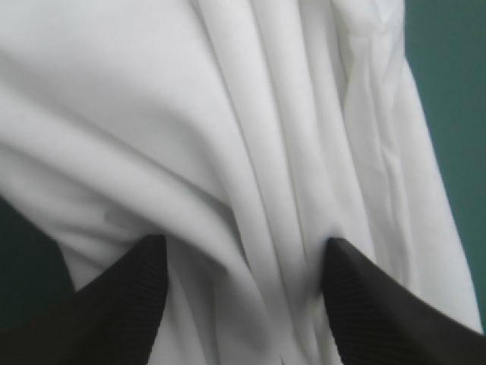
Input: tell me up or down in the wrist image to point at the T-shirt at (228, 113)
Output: up
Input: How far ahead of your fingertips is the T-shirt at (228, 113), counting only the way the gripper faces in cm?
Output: 1.0 cm
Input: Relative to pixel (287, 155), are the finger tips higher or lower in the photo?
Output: lower
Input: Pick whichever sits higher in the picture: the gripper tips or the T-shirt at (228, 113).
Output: the T-shirt at (228, 113)
